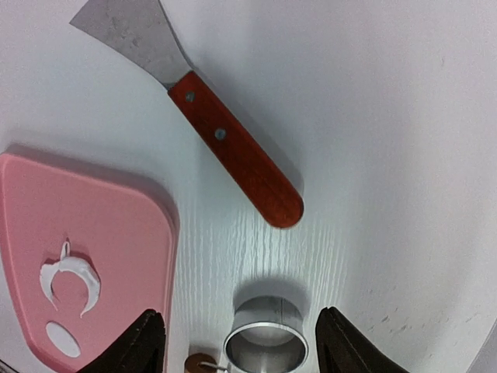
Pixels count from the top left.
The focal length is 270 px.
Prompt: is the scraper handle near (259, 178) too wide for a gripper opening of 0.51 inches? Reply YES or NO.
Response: YES

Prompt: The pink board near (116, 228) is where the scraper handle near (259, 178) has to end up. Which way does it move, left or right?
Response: Left

